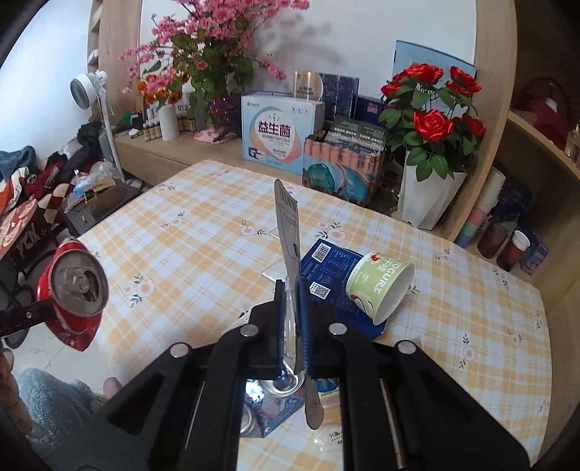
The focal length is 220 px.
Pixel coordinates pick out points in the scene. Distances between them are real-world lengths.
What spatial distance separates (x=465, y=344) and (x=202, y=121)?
1.397 m

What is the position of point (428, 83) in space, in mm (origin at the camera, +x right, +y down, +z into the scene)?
(263, -284, 294)

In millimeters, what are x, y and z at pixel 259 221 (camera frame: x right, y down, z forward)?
(-65, -21, 464)

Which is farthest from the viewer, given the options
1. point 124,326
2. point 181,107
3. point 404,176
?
point 181,107

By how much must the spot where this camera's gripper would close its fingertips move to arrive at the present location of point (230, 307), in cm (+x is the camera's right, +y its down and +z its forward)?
(-9.0, 7.5, 18.1)

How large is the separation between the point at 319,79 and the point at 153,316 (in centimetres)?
74.8

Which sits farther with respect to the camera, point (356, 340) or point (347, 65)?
point (347, 65)

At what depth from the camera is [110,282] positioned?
308 millimetres

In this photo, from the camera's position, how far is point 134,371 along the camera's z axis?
0.675ft

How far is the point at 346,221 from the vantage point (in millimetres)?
484

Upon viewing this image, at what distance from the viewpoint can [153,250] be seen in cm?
38.0

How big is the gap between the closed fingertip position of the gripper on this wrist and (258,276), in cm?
23.8

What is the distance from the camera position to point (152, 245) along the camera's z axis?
0.389 meters

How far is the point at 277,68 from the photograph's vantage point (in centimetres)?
67.0

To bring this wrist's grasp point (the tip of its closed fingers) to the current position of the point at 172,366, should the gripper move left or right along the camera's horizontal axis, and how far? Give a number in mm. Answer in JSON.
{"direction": "left", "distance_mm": 38}

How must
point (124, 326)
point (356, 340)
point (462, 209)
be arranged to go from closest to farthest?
point (356, 340), point (124, 326), point (462, 209)

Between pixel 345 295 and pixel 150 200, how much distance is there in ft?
1.731

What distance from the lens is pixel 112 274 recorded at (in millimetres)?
322

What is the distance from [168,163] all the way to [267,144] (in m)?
0.509

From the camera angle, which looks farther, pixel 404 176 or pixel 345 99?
pixel 345 99

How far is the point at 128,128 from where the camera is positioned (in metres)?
1.222

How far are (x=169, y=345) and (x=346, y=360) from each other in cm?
29.0

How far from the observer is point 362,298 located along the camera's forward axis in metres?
0.244

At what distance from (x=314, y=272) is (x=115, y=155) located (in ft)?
5.653

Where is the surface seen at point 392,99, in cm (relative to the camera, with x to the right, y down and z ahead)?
(22.0, -28.5, 38.2)

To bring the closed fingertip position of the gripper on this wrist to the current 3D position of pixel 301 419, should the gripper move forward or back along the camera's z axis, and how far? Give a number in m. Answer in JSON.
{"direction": "forward", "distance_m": 0.066}
